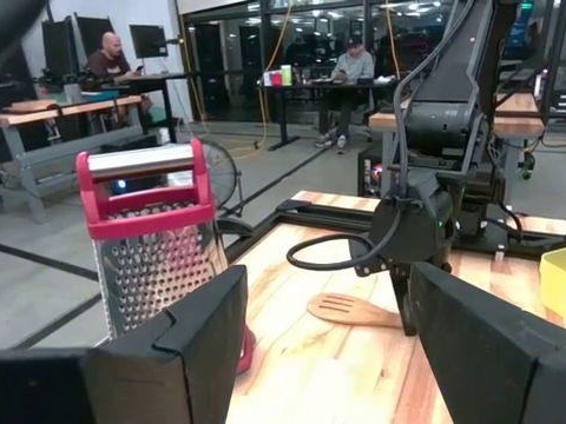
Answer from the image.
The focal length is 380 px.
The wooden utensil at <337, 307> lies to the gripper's right.
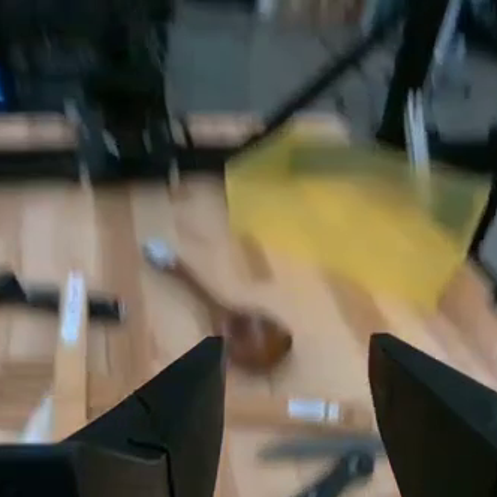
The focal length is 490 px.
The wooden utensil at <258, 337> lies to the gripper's left.
